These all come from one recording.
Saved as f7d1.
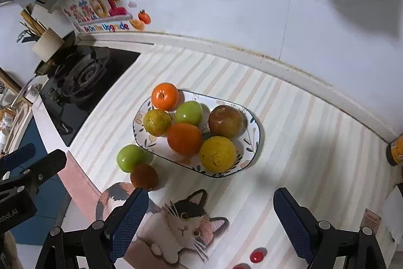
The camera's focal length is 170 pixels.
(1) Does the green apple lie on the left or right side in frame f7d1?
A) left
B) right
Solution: A
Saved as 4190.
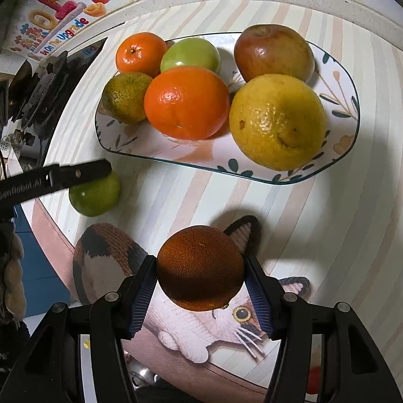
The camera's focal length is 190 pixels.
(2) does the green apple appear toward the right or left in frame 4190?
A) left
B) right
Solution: A
